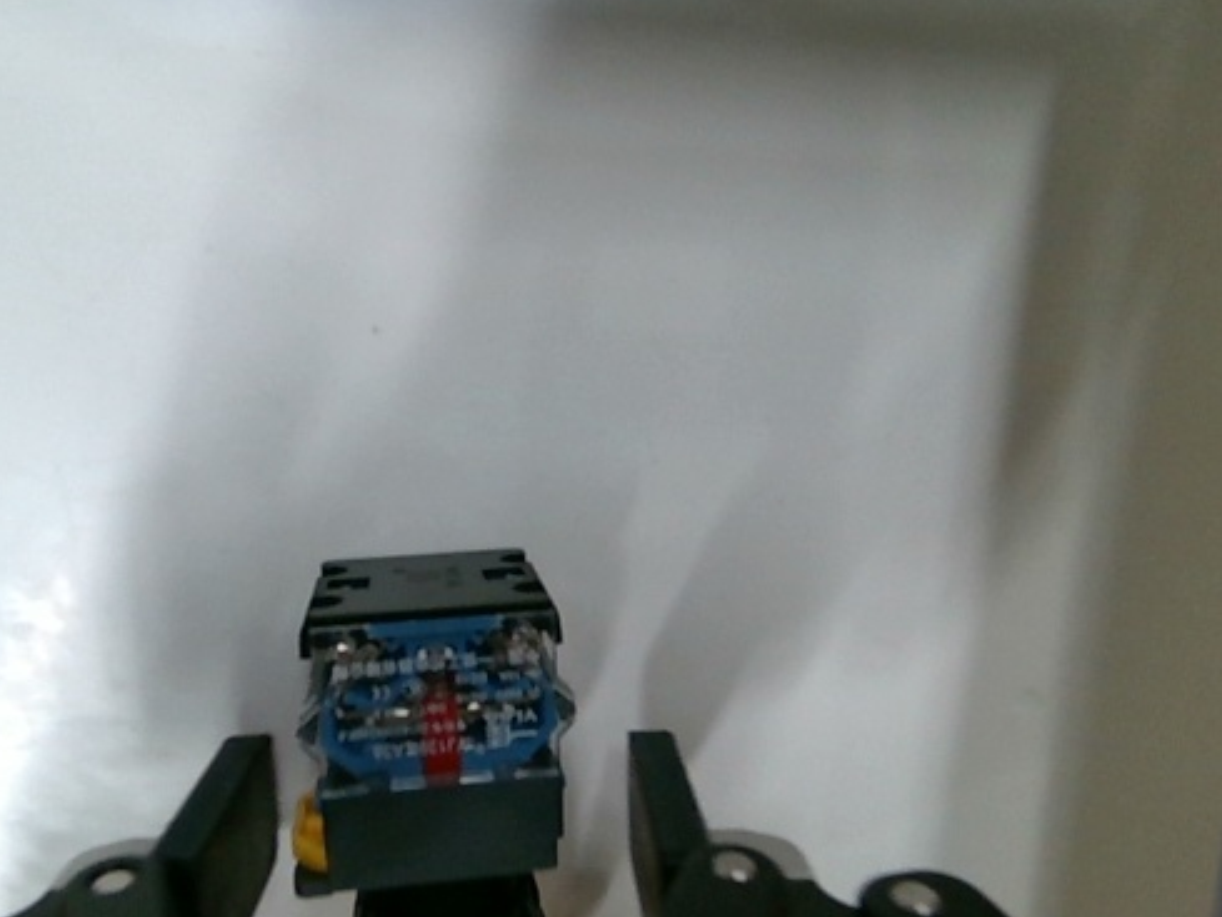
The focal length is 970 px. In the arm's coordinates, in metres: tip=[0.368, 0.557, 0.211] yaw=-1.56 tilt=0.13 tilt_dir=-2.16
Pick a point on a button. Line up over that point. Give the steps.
Button: pixel (448, 805)
Going straight down, the gripper lands at: (449, 775)
Offset right in the image ≈ -0.002 m
Offset up in the image ≈ 0.019 m, ignoring height (the point only appears below the landing spot because of the viewpoint)
Image right, in the arm's axes = (cos(yaw), sin(yaw)) = (cos(-1.56), sin(-1.56)) = (0.011, -1.000)
Image up, in the arm's axes = (-sin(yaw), cos(yaw)) = (1.000, 0.011)
Move = offset right × image right + offset up × image up = -0.002 × (0.011, -1.000) + 0.019 × (1.000, 0.011) = (0.019, 0.002) m
Target = tip + move = (0.368, 0.557) + (0.019, 0.002) = (0.387, 0.559) m
Length of the move = √(0.019² + 0.002²) = 0.019 m
Lined up before moving (within 0.02 m)? 0.019 < 0.02, so yes
